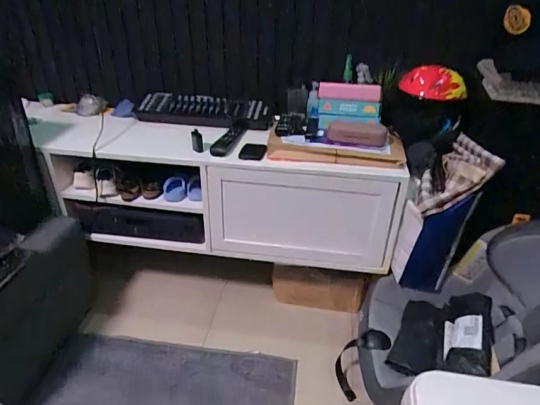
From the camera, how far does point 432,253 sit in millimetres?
1165

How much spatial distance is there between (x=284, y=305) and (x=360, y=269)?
41.2 centimetres

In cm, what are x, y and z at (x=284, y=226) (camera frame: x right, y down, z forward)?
(4.6, 7.4, 124.3)

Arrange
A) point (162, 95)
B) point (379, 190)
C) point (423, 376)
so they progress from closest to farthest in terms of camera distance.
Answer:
point (423, 376) < point (379, 190) < point (162, 95)

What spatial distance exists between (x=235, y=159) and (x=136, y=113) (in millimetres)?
455

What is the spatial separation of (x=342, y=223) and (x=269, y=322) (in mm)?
523

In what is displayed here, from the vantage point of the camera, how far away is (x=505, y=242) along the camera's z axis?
1142 millimetres

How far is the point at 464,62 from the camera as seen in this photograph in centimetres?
132.7

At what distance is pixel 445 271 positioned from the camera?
3.975 ft

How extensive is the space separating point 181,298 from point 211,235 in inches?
15.36

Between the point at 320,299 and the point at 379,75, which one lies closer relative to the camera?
the point at 379,75

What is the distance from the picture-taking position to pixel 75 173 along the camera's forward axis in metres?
1.241

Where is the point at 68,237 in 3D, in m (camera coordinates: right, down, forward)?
(-0.665, 0.115, 1.313)

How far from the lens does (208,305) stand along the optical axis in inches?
59.01

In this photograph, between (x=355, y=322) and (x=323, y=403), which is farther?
(x=355, y=322)

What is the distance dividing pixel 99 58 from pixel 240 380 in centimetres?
124.8

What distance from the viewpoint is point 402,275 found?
3.963 ft

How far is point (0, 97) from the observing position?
106.7 cm

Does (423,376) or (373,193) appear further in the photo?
(373,193)

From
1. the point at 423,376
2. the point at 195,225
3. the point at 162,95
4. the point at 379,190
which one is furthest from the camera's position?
the point at 162,95

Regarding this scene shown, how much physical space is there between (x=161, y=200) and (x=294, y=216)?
1.362 ft

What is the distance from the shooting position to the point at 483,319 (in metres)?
1.104

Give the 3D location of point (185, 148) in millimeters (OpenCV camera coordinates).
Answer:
(-250, -160, 1185)
